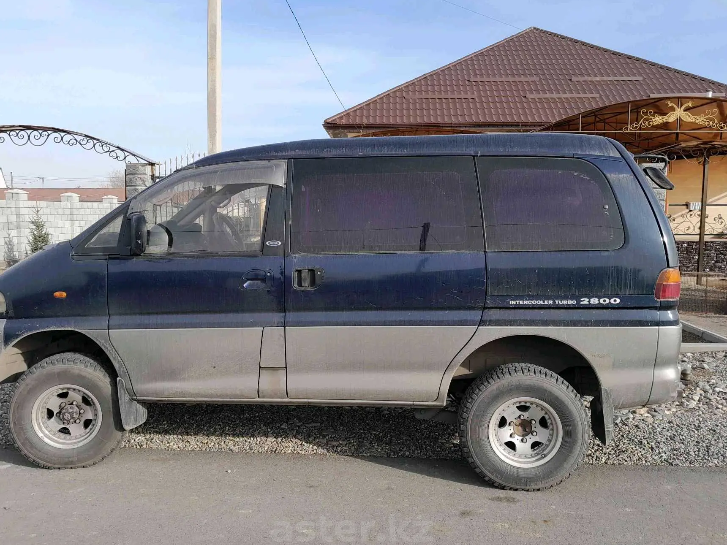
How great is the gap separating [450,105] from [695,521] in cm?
1477

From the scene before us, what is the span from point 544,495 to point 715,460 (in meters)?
1.41

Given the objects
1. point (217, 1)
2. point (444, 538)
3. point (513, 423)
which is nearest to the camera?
point (444, 538)

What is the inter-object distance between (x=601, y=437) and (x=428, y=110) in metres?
14.0

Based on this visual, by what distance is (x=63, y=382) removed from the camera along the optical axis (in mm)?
4288

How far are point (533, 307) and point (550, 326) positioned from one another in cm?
16

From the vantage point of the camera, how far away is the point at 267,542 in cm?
340

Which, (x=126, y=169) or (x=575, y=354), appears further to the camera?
(x=126, y=169)

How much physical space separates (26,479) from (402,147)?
3337mm

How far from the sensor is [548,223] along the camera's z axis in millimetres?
4044

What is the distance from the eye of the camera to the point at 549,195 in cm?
407

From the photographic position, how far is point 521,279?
13.1 feet

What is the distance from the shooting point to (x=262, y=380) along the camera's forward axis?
421 centimetres

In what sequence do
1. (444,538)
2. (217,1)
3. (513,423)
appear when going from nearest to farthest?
(444,538)
(513,423)
(217,1)

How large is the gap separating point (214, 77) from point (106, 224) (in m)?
5.79

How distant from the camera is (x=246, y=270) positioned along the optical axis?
13.6ft

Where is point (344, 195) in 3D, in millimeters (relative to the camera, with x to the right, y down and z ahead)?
(-129, -508, 4183)

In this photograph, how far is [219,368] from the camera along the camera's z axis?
4.21 meters

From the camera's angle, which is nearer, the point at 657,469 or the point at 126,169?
the point at 657,469

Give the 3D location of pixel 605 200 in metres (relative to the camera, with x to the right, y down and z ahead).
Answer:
(1.52, -0.45, 4.03)

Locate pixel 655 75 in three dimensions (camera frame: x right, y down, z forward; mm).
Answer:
(8364, -5645, 18392)

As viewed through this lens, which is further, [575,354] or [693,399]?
[693,399]

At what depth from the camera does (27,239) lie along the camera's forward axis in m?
17.1
